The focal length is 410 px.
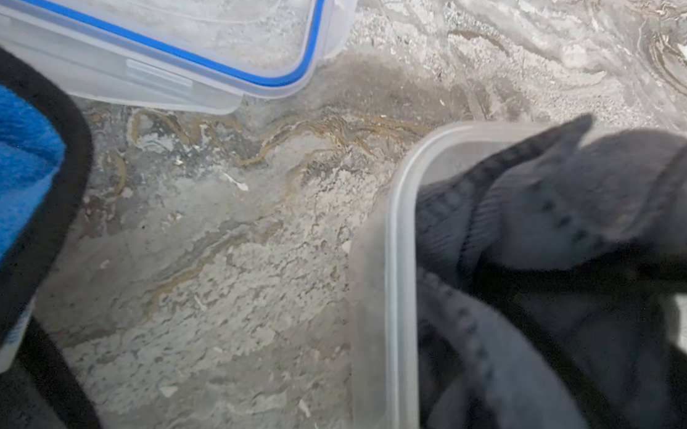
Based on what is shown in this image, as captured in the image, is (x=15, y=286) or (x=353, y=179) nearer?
(x=15, y=286)

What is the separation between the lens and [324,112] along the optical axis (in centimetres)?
18.2

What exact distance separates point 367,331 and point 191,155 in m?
0.09

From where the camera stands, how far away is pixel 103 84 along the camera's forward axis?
0.527ft

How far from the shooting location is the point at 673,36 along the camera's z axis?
0.910 ft

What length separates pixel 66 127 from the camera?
0.12m

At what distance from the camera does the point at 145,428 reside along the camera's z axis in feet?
0.46

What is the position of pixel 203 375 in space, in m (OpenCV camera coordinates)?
(-0.045, 0.050, 0.148)

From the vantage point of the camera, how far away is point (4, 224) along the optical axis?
102 mm

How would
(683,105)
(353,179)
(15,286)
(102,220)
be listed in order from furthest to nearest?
(683,105) → (353,179) → (102,220) → (15,286)

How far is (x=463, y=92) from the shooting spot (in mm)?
206

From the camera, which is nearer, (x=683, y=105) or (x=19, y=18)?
(x=19, y=18)

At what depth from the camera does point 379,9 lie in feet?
0.66

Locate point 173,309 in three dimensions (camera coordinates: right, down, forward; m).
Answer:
(-0.055, 0.030, 0.150)

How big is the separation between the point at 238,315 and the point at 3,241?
0.232ft

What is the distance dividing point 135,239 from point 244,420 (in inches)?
2.66

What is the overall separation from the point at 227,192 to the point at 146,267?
0.04m

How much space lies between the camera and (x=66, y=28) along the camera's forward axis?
16.2 cm

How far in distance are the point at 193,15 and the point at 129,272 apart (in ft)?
0.31

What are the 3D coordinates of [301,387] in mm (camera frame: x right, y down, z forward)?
(-14, 59, 155)

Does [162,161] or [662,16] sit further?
[662,16]

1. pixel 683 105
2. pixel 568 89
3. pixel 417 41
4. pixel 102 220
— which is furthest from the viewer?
pixel 683 105

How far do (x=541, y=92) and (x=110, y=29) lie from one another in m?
0.20
